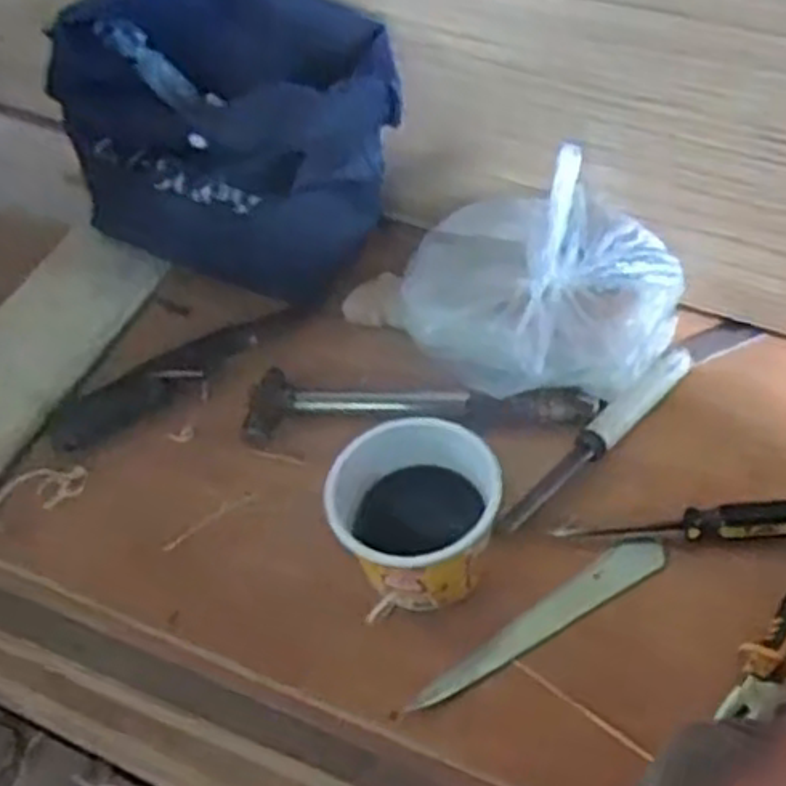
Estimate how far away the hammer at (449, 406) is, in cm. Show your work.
Opposite edges: (242, 424), (598, 403)
True span across the view ≈ 24.1 cm
Apparent span = √((598 - 242)² + (424 - 403)²) = 357 px
Focal length ≈ 980 px
Depth = focal length × true span / apparent span = 980 × 24.1 / 357 = 66.2 cm
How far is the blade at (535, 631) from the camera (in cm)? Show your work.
Opposite edges: (406, 708), (663, 545)
True span across the view ≈ 18.2 cm
Apparent span = √((663 - 406)² + (708 - 545)²) = 304 px
Depth = focal length × true span / apparent span = 980 × 18.2 / 304 = 58.7 cm
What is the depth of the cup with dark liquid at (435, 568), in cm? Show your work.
Opposite edges: (413, 417), (413, 610)
True span across the view ≈ 11.4 cm
Apparent span = 610 - 417 = 193 px
Depth = focal length × true span / apparent span = 980 × 11.4 / 193 = 57.9 cm
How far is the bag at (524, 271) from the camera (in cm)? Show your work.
Opposite edges: (457, 379), (638, 220)
True span across the view ≈ 16.4 cm
Apparent span = √((638 - 457)² + (379 - 220)²) = 241 px
Depth = focal length × true span / apparent span = 980 × 16.4 / 241 = 66.7 cm
